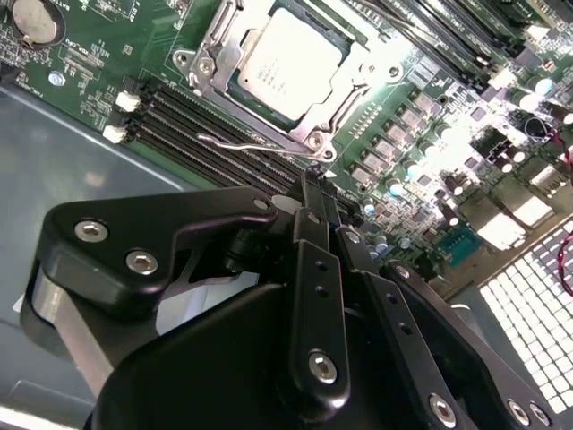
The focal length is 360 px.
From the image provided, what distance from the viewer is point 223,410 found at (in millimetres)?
58

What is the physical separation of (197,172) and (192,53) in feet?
0.217

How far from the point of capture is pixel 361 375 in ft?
0.248

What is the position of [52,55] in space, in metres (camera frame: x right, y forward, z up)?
(-0.121, 0.182, 0.082)

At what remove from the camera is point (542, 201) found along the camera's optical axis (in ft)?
0.625

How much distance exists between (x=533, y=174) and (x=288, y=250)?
6.69 inches

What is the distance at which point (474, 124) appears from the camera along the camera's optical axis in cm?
19.6

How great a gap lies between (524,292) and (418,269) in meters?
0.067

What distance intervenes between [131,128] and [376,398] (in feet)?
0.575

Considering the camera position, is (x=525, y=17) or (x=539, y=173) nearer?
(x=525, y=17)

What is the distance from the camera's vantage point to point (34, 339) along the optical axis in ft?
0.265

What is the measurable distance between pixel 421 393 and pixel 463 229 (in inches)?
7.36

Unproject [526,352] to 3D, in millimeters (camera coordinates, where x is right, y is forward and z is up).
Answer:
(118, 172, -69)

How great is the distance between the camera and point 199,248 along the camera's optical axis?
0.316ft

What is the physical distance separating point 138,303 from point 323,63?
148mm

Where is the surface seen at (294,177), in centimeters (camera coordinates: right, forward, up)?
(0.5, 21.2, 2.1)

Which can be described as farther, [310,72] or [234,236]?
[310,72]

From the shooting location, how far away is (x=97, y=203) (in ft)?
0.265

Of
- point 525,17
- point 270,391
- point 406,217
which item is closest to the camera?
point 270,391

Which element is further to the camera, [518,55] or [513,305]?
[513,305]

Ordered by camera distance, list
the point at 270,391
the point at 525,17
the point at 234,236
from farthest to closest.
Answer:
1. the point at 525,17
2. the point at 234,236
3. the point at 270,391

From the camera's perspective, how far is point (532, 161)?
20.2 cm

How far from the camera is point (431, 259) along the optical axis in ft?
0.786
